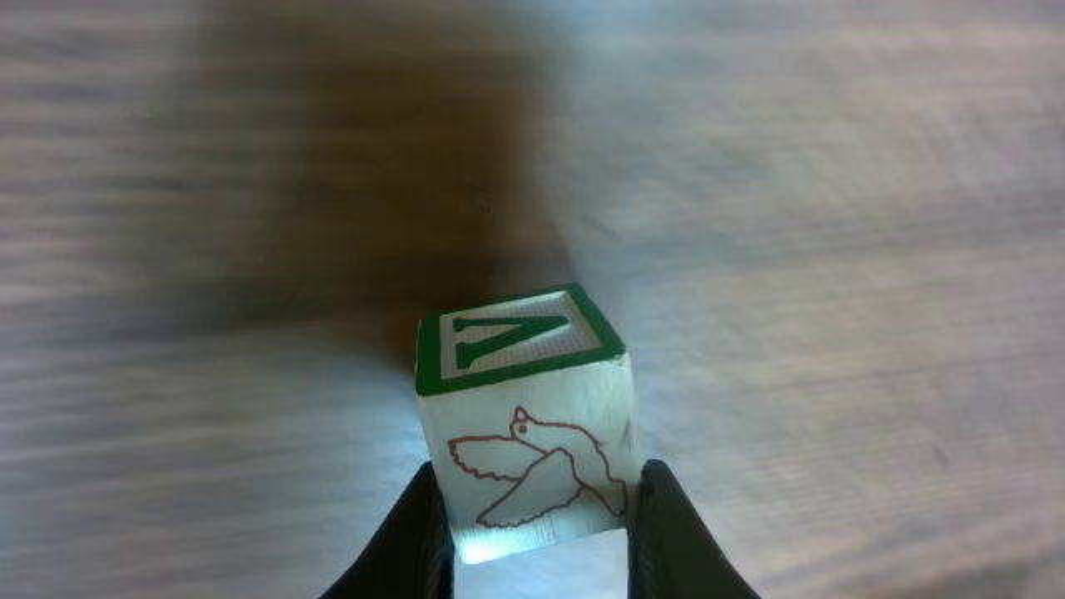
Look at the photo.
- Quick one: depth of the teal-lettered block? (Unit: m)
- 0.075 m
- What's the grasp width for the teal-lettered block? (Unit: m)
- 0.030 m
